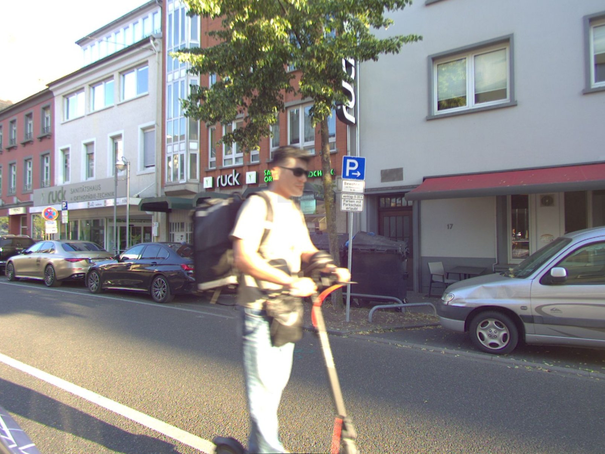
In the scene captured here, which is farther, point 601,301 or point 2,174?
point 2,174

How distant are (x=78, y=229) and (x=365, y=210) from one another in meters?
18.0

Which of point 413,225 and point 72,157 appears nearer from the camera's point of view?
point 413,225

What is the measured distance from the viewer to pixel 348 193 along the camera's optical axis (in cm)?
673

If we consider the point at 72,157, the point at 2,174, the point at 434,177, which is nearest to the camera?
the point at 434,177

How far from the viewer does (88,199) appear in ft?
55.5

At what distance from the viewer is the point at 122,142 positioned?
1767 cm

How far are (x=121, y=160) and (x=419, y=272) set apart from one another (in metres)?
14.5

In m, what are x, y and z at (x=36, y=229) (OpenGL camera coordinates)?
(-16.41, -0.15, -22.98)

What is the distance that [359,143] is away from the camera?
11091 mm

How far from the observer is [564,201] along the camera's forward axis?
28.4 feet

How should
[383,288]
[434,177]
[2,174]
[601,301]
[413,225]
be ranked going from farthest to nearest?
[2,174], [413,225], [434,177], [383,288], [601,301]

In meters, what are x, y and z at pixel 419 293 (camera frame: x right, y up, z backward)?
(3.13, -1.71, -10.10)

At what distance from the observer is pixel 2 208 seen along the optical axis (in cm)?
2475

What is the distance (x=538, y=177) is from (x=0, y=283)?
654 inches

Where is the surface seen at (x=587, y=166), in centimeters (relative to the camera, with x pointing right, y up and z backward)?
(596, 123, -799)

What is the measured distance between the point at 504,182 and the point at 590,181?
55.5 inches

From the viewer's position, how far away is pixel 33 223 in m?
22.8

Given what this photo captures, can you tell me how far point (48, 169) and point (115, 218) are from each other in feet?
24.5

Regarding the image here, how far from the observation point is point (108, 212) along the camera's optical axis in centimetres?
1730

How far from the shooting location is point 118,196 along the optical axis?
1564cm

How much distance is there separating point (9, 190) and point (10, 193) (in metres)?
0.19

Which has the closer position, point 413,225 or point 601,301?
point 601,301
